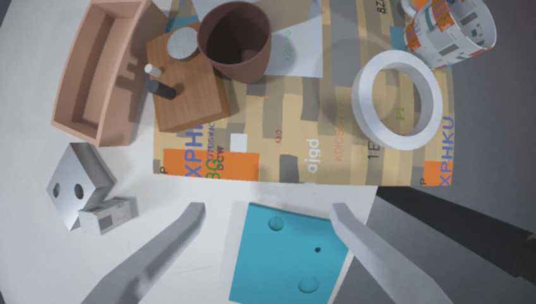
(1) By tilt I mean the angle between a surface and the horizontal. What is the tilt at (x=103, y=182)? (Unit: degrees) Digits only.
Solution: 90
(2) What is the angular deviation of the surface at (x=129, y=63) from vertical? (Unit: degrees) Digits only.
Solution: 0
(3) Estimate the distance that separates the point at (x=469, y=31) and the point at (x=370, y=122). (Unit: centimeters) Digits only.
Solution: 17.1
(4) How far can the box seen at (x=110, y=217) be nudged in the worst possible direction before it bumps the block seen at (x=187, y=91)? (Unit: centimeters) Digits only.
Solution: 10.4
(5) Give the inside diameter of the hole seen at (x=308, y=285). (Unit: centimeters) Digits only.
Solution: 2.4
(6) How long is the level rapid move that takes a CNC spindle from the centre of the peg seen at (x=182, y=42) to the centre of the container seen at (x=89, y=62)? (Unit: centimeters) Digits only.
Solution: 11.3
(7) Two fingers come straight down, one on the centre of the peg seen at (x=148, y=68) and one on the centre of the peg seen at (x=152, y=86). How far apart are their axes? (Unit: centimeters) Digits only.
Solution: 2.8
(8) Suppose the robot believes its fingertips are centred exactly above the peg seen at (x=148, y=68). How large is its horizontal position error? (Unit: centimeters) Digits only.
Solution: 15.3
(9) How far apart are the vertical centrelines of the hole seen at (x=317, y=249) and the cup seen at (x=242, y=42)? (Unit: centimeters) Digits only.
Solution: 20.3
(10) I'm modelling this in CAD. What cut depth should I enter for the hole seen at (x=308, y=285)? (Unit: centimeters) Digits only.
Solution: 0.3
